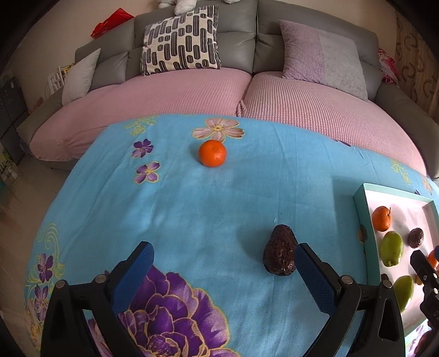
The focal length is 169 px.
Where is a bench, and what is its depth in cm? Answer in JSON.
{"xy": [192, 209], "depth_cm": 18.9}
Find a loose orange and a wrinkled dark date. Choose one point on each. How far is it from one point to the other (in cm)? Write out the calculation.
Loose orange: at (213, 153), depth ≈ 20.9 cm
Wrinkled dark date: at (280, 251), depth ≈ 13.3 cm
Gap in the image plane ≈ 11.8 cm
Depth gap = 20.9 − 13.3 = 7.6 cm
Distance = √(gap in the image plane² + depth gap²) = √(11.8² + 7.6²) = 14.0 cm
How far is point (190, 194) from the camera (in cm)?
19.9
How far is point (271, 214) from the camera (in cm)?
18.2
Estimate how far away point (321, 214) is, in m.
0.179
